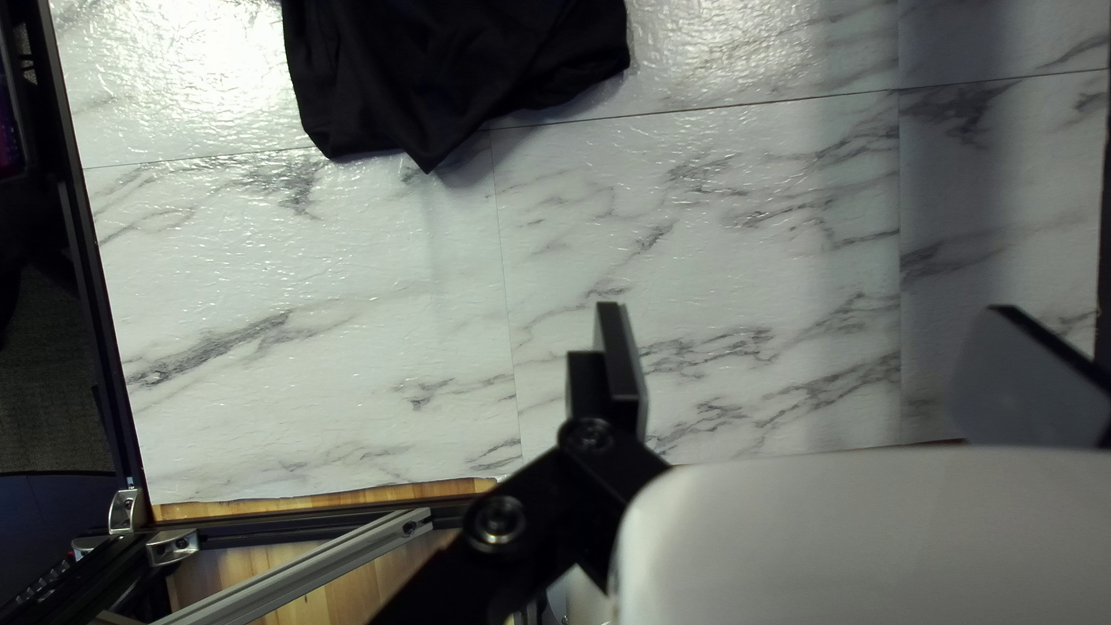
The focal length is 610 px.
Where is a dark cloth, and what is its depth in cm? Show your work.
Pixel: (411, 68)
Edge pixels: (293, 86), (588, 86)
Size in the image = 588 - 293 = 295 px
Real size ≈ 21.4 cm
Depth = focal length · real size / size in the image = 610 · 21.4 / 295 = 44.3 cm
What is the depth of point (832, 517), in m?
0.07
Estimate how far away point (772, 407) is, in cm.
48.9
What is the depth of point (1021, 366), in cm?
12.8
